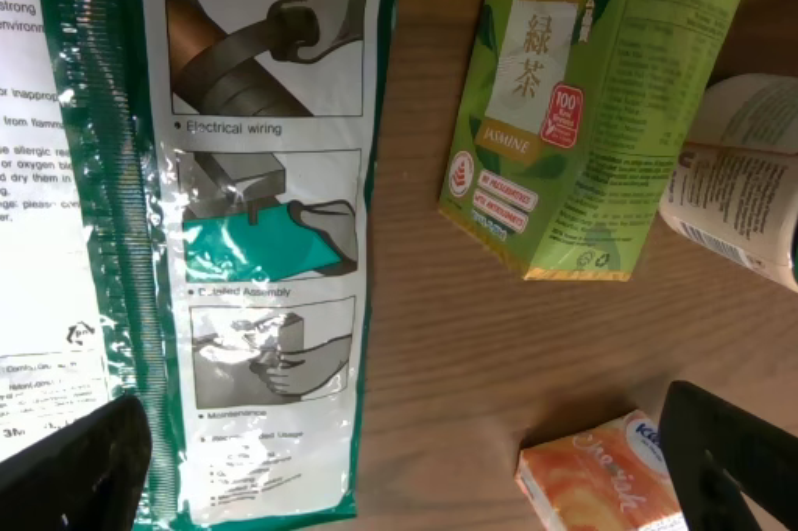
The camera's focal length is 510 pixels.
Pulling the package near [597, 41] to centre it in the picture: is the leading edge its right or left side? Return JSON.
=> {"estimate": "left"}
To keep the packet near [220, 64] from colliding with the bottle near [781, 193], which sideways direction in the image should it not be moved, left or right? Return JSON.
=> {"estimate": "right"}
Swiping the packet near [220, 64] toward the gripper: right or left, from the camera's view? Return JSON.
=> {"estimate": "right"}
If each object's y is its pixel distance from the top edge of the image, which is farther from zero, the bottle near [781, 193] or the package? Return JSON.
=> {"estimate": "the bottle"}
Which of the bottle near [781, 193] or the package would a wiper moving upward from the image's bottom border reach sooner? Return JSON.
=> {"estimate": "the bottle"}
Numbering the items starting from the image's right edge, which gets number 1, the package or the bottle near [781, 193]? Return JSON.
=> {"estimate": "the bottle"}
